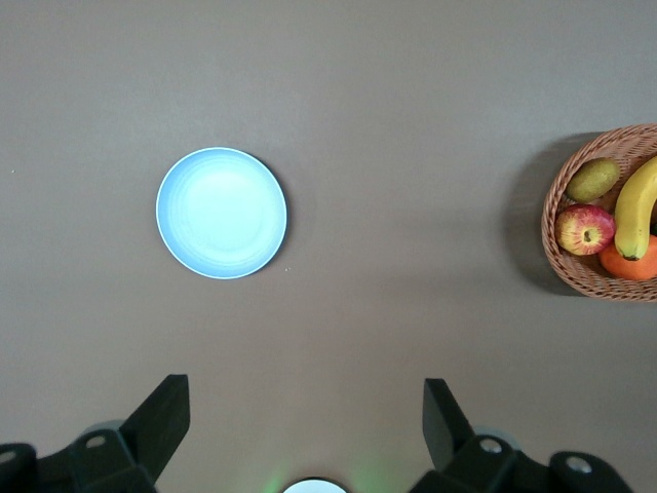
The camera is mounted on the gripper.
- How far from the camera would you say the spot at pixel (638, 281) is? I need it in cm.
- 58.5 cm
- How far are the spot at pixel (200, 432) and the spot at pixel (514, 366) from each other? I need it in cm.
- 55.6 cm
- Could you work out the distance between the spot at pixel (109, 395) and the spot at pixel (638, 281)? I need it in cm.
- 87.7 cm
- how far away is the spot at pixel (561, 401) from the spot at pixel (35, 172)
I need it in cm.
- 93.6 cm
